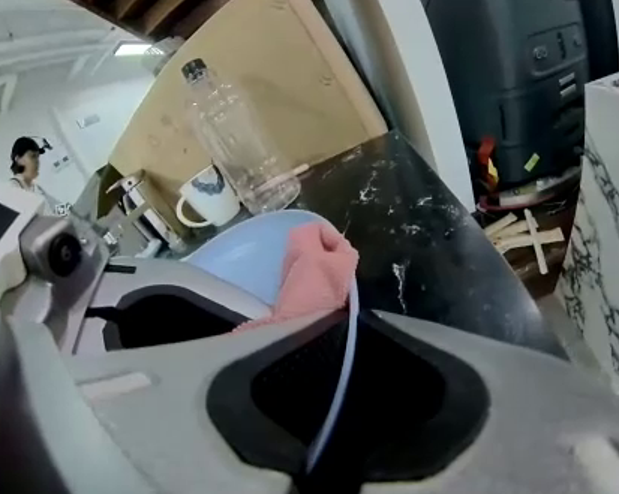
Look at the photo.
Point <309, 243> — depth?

4 in

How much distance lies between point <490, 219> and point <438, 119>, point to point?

16 in

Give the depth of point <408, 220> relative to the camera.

6 in

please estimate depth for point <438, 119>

18 in

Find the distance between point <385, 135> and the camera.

12 in

